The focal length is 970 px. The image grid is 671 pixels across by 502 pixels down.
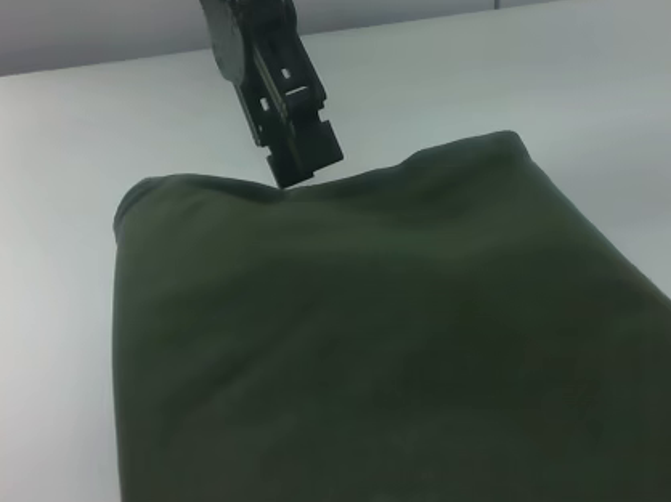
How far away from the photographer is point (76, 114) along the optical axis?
24.44 inches

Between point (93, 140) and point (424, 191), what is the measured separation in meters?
0.226

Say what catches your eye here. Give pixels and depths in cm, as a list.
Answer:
- shirt [371, 400]: 34.5 cm

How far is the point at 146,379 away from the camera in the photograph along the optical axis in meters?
0.351

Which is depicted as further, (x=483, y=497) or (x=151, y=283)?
(x=151, y=283)

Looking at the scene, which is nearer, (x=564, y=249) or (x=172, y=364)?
(x=172, y=364)

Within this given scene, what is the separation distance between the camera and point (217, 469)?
0.315 m

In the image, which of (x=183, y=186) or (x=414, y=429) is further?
(x=183, y=186)

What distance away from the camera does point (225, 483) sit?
12.17 inches

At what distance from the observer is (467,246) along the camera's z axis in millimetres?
422

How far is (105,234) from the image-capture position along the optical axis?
1.578ft

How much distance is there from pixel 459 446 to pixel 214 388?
90 millimetres

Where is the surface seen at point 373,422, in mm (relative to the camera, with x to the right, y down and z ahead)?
(13, 59, 335)

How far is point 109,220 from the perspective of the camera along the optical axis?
19.43 inches

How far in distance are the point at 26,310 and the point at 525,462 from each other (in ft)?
0.755

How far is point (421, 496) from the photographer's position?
11.93 inches

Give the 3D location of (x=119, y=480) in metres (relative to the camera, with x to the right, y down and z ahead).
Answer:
(-0.072, 0.077, 0.331)

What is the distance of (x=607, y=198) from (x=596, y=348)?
0.130 meters
